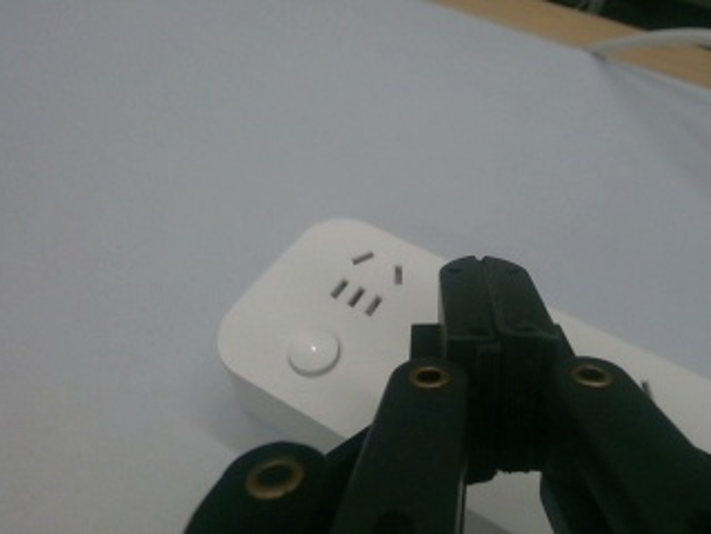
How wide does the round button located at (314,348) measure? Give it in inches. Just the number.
0.6

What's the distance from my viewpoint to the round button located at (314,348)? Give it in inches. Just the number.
5.5

